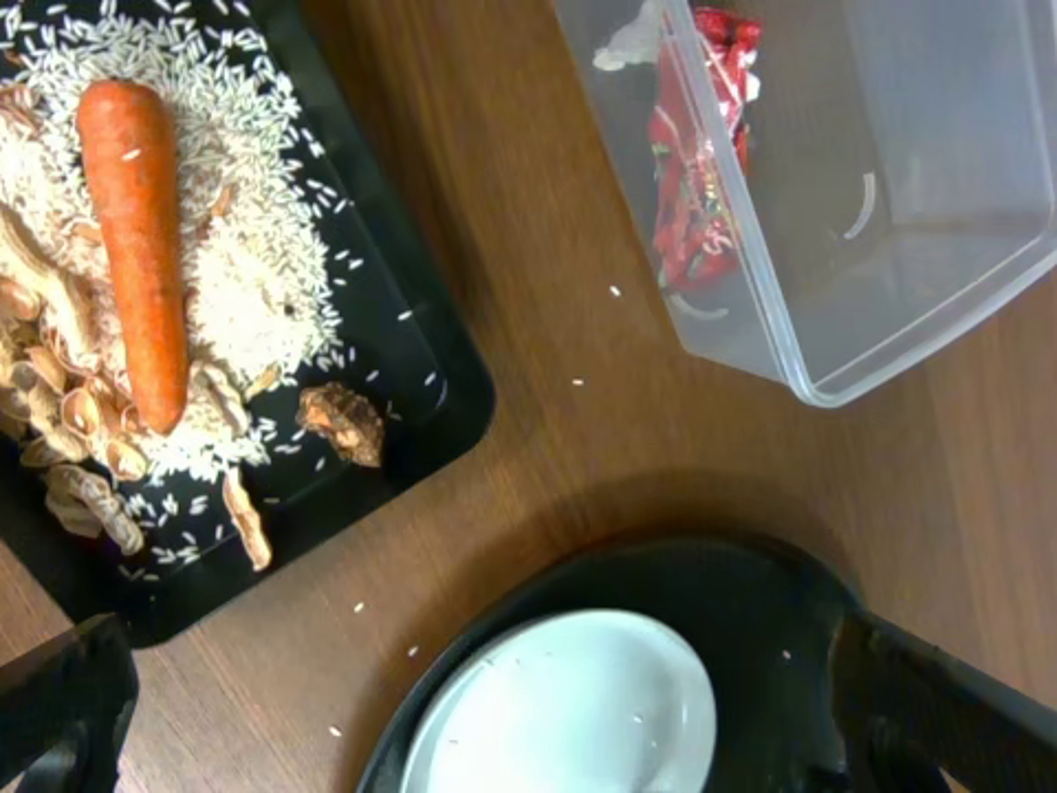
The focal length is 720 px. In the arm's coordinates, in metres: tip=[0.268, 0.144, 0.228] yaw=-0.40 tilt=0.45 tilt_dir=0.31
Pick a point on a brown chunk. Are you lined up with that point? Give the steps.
Brown chunk: at (340, 415)
Spot straight below the gripper: (299, 389)
Offset right in the picture ≈ 0.015 m
Offset up in the picture ≈ -0.010 m
Picture right, in the arm's axes = (cos(yaw), sin(yaw)) = (cos(-0.40), sin(-0.40)) = (0.921, -0.389)
Picture up, in the arm's axes = (-sin(yaw), cos(yaw)) = (0.389, 0.921)
Move = offset right · picture right + offset up · picture up = 0.015 · (0.921, -0.389) + (-0.010) · (0.389, 0.921) = (0.010, -0.015) m
New position = tip + move = (0.268, 0.144) + (0.010, -0.015) = (0.278, 0.129) m
Distance to move = √(0.010² + (-0.015)²) = 0.018 m
Lined up (within 0.02 m)? 0.018 < 0.02, so yes
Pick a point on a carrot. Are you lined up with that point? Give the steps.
Carrot: at (124, 120)
Spot straight below the gripper: (299, 389)
Offset right in the picture ≈ -0.060 m
Offset up in the picture ≈ 0.103 m
Picture right, in the arm's axes = (cos(yaw), sin(yaw)) = (cos(-0.40), sin(-0.40)) = (0.921, -0.389)
Picture up, in the arm's axes = (-sin(yaw), cos(yaw)) = (0.389, 0.921)
Move = offset right · picture right + offset up · picture up = -0.060 · (0.921, -0.389) + 0.103 · (0.389, 0.921) = (-0.015, 0.118) m
New position = tip + move = (0.268, 0.144) + (-0.015, 0.118) = (0.253, 0.262) m
Distance to move = √((-0.015)² + 0.118²) = 0.119 m
Lined up (within 0.02 m)? 0.119 ≥ 0.02, so no
